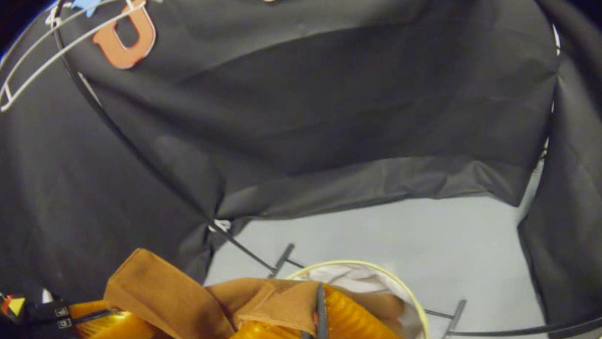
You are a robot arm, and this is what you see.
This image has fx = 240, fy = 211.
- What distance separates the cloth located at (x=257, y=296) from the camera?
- Around 14.8 centimetres
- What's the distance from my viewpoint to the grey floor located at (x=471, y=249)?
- Around 81.5 centimetres
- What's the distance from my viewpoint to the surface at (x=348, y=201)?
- Around 121.1 centimetres
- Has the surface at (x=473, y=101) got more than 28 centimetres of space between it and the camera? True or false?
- True
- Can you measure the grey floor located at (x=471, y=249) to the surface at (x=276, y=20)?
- Around 126.5 centimetres
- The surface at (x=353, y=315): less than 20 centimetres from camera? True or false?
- True
